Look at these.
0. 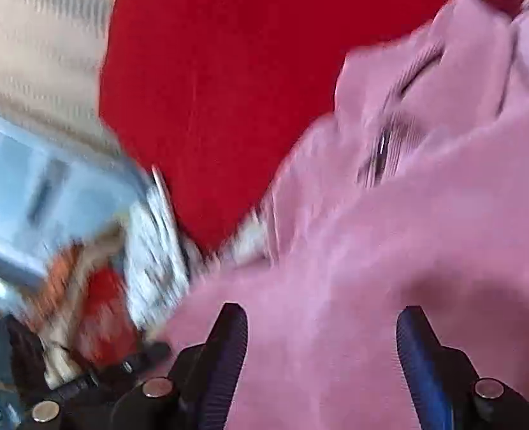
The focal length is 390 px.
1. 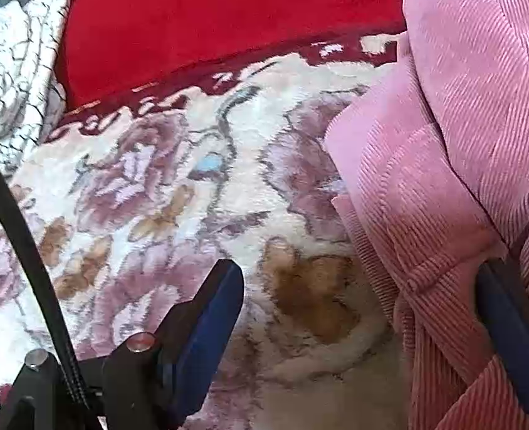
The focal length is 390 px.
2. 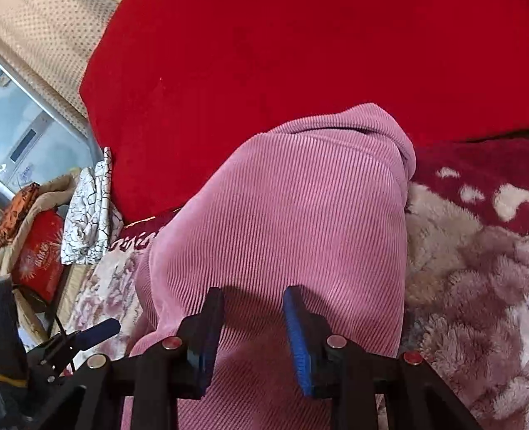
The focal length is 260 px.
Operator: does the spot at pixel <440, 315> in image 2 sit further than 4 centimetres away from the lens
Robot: yes
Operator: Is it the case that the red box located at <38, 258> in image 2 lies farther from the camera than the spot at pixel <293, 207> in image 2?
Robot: yes
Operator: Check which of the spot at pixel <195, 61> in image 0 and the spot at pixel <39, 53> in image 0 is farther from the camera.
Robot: spot at pixel <39, 53> in image 0
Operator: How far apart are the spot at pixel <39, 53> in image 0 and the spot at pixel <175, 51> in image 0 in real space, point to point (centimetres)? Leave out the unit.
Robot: 78
